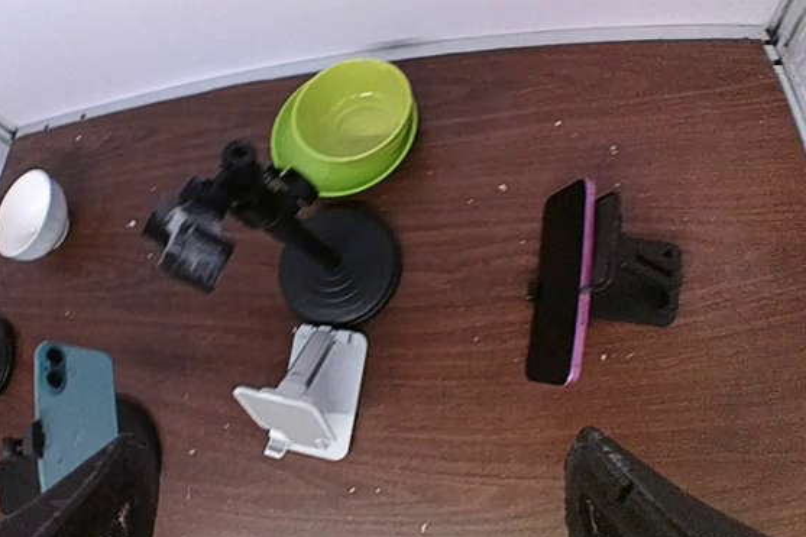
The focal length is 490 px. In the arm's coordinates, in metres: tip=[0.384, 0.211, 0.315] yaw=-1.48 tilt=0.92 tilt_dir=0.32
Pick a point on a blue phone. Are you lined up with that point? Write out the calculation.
Blue phone: pixel (74, 377)
Spot straight below the gripper: (470, 438)
Offset right in the picture ≈ -0.277 m
Offset up in the picture ≈ 0.036 m
Picture right, in the arm's axes = (cos(yaw), sin(yaw)) = (cos(-1.48), sin(-1.48)) = (0.091, -0.996)
Picture up, in the arm's axes = (-sin(yaw), cos(yaw)) = (0.996, 0.091)
Move = offset right · picture right + offset up · picture up = -0.277 · (0.091, -0.996) + 0.036 · (0.996, 0.091) = (0.011, 0.279) m
Goal = tip + move = (0.384, 0.211) + (0.011, 0.279) = (0.395, 0.490) m
Distance to move = √(0.011² + 0.279²) = 0.279 m
Lined up (within 0.02 m)? 0.279 ≥ 0.02, so no
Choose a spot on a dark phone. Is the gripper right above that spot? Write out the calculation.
Dark phone: pixel (566, 249)
Spot straight below the gripper: (470, 438)
Offset right in the picture ≈ 0.086 m
Offset up in the picture ≈ 0.125 m
Picture right, in the arm's axes = (cos(yaw), sin(yaw)) = (cos(-1.48), sin(-1.48)) = (0.091, -0.996)
Picture up, in the arm's axes = (-sin(yaw), cos(yaw)) = (0.996, 0.091)
Move = offset right · picture right + offset up · picture up = 0.086 · (0.091, -0.996) + 0.125 · (0.996, 0.091) = (0.132, -0.074) m
Goal = tip + move = (0.384, 0.211) + (0.132, -0.074) = (0.516, 0.137) m
Distance to move = √(0.132² + (-0.074)²) = 0.151 m
Lined up (within 0.02 m)? 0.151 ≥ 0.02, so no
